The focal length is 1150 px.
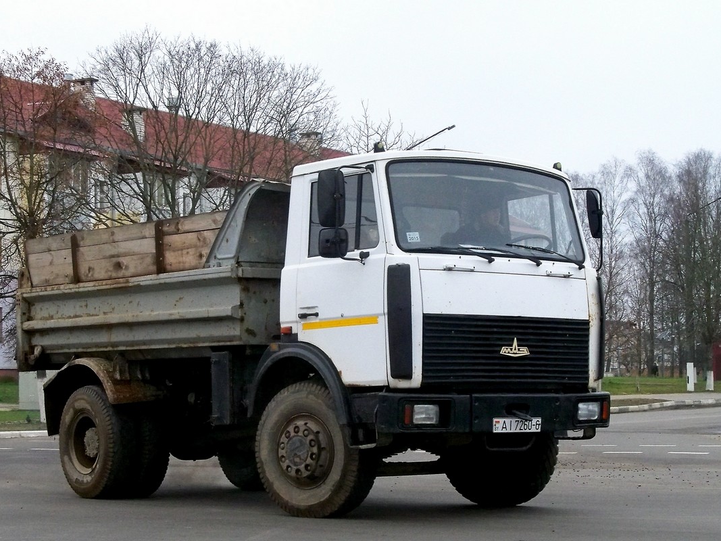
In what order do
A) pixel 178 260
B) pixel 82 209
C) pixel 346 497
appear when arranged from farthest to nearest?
pixel 82 209
pixel 178 260
pixel 346 497

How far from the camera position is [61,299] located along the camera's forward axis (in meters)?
10.8

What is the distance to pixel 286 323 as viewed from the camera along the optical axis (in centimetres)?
856

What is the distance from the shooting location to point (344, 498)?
26.1ft

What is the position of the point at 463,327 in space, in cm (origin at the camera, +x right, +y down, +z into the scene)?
(71, 39, 785)

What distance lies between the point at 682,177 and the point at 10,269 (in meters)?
47.3

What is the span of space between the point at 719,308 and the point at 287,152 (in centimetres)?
3226

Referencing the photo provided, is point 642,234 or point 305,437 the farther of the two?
point 642,234

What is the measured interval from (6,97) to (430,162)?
82.3ft

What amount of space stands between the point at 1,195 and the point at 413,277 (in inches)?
978

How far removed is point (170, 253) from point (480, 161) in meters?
2.83

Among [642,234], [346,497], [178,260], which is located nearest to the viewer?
[346,497]

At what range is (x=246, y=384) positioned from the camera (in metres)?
9.16

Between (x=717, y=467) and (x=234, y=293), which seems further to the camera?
(x=717, y=467)

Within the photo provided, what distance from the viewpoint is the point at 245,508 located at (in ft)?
30.9

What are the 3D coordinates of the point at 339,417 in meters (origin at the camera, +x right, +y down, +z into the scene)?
(-0.14, 1.01, 7.86)

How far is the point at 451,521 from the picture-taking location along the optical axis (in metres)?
8.42

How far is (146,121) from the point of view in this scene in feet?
108

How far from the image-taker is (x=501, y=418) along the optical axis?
7.93 metres

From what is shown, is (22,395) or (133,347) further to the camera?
(22,395)

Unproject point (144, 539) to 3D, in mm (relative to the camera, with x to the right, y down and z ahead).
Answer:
(-1395, 1733, 7412)

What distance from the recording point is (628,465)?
46.6ft

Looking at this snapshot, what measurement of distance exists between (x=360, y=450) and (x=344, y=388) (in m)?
0.44
